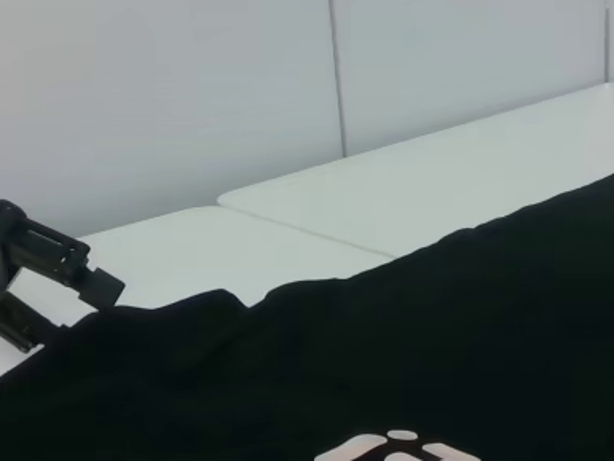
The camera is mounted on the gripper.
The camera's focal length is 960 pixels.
[request] How far into the scene is point (13, 248), counting from the camera in centimeters?
[reply] about 54.0 centimeters
[request] Find the distance between point (461, 102) and point (13, 248). Measure in centimeters.
[reply] about 62.8 centimeters
[request] Not the pixel distance, the real one: how far is point (319, 2) from point (211, 75) in centimeters?
[reply] about 13.3 centimeters
[request] Not the pixel distance, the real one: how far is point (464, 386) from point (74, 460) in centimeters?
[reply] about 18.7 centimeters
[request] Which is at less depth: point (251, 214) or point (74, 460)?
[reply] point (74, 460)
[request] Report the depth value at point (464, 386). Measure in centimeters.
[reply] about 47.1 centimeters
[request] Let me know the depth of point (211, 75). Measure in centimeters.
[reply] about 89.6 centimeters
